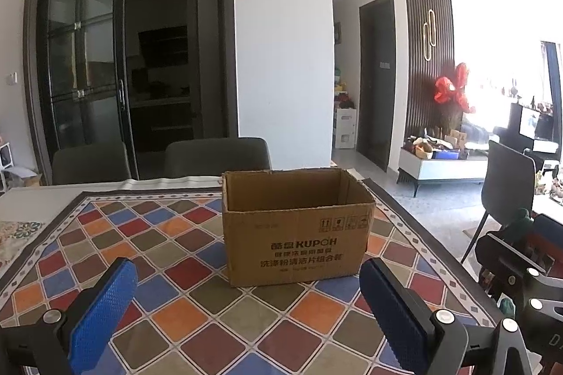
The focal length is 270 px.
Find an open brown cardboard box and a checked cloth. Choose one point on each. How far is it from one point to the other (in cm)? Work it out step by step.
Open brown cardboard box: pixel (296, 231), depth ≈ 37.7 cm
Checked cloth: pixel (207, 346), depth ≈ 31.6 cm
Offset across the image ≈ 19.4 cm
Depth offset = 37.7 - 31.6 = 6.1 cm
Straight-line distance = √(offset across the image² + depth offset²) = √(19.4² + 6.1²) = 20.3 cm
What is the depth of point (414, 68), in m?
2.121
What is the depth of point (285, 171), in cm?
49.3
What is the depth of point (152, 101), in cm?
282.4
